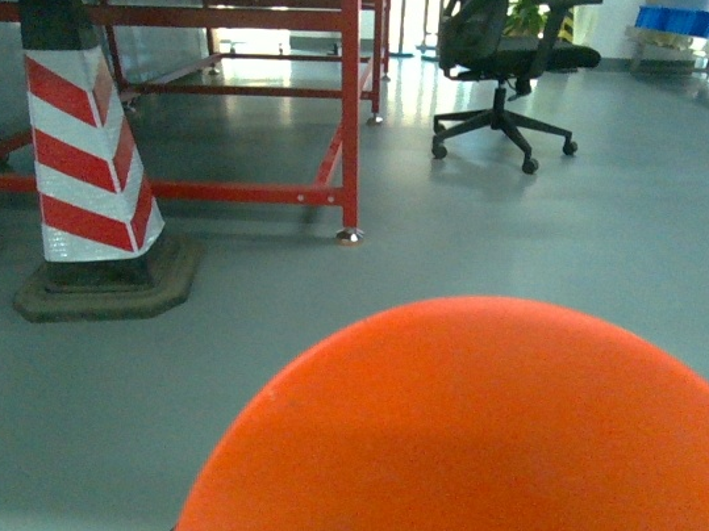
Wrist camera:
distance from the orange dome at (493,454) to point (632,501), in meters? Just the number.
0.018

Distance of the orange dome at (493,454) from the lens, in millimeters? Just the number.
70

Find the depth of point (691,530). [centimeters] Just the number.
6.3

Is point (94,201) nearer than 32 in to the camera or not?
nope

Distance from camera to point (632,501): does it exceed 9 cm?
nope

